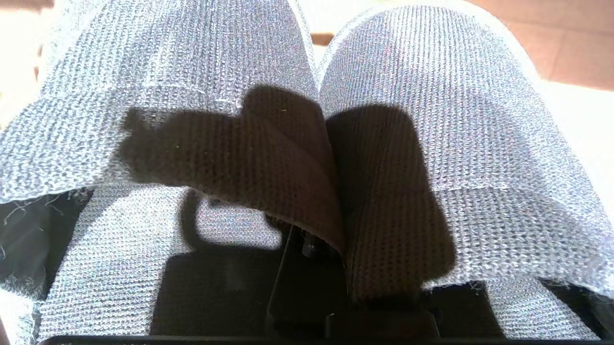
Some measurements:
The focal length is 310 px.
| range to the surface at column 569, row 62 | 43.4 cm. |
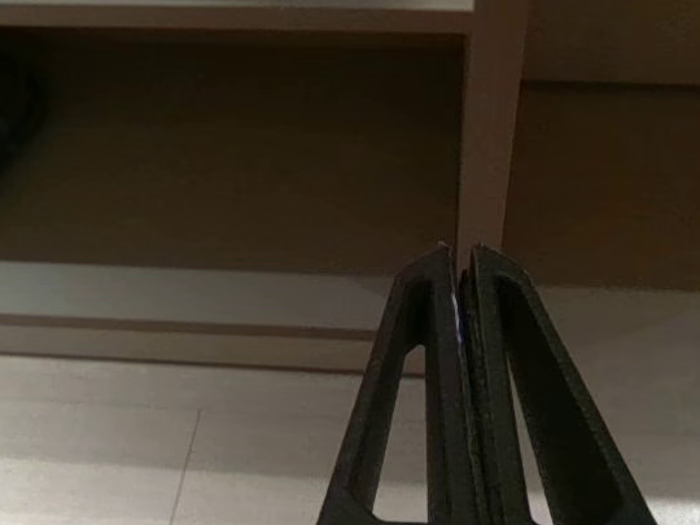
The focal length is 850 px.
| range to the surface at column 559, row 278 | 96.8 cm. |
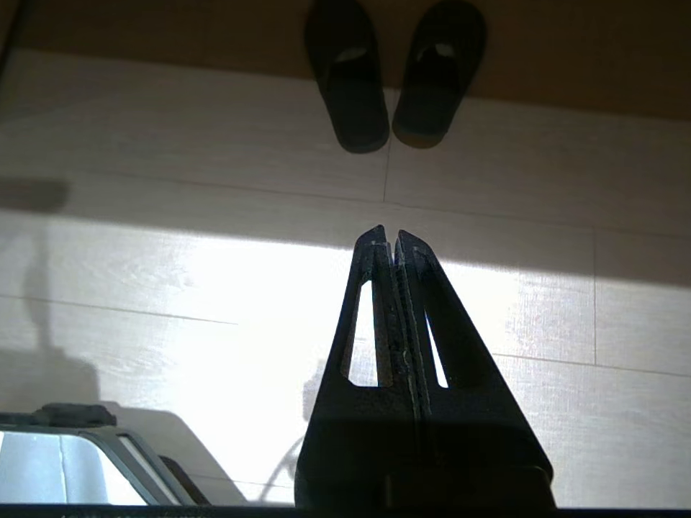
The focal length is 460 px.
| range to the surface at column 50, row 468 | 36.3 cm. |
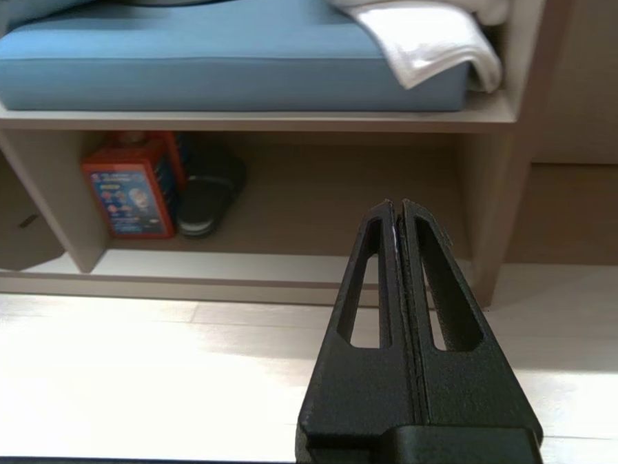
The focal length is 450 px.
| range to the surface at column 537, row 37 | 52.5 cm. |
